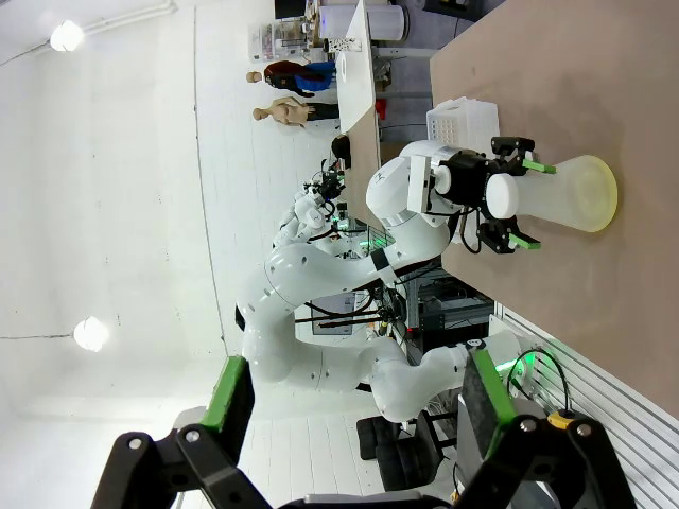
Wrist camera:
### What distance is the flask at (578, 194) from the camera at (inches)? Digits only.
16.1

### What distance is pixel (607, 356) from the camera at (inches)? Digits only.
17.2

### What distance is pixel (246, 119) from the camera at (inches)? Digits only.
176.2

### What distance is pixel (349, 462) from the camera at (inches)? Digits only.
124.7

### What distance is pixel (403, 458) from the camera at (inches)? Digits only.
101.2

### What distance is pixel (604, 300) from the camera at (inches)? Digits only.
17.5

